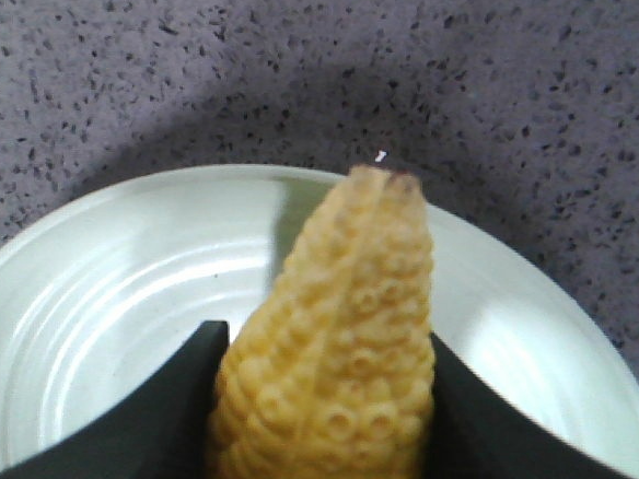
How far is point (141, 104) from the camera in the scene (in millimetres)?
140

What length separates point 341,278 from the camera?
82 mm

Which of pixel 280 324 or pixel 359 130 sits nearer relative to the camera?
pixel 280 324

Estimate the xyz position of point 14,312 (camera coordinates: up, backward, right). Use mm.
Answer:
(-19, -144, -80)

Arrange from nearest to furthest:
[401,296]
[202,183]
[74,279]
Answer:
1. [401,296]
2. [202,183]
3. [74,279]

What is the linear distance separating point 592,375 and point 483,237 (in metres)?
0.046

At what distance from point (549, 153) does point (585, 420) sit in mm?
68

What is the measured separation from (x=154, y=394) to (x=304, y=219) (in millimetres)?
56

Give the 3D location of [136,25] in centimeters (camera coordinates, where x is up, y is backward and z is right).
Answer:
(5.4, -13.6, -4.6)

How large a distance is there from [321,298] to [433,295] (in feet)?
0.203

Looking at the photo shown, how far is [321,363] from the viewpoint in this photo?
0.265ft

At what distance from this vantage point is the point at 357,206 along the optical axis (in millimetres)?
85

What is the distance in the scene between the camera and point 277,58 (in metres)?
0.134

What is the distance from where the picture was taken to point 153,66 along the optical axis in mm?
138

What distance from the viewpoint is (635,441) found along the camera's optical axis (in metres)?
0.128

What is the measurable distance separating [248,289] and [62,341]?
0.184ft

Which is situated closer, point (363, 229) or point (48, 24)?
point (363, 229)

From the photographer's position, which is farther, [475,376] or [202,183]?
[202,183]

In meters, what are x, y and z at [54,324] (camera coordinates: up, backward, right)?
(-0.023, -0.150, -0.073)

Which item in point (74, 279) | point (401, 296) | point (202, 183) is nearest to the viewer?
point (401, 296)

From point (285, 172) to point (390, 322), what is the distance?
0.150ft

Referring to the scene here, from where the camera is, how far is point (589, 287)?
14.1 centimetres

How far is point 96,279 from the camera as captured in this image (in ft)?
0.475
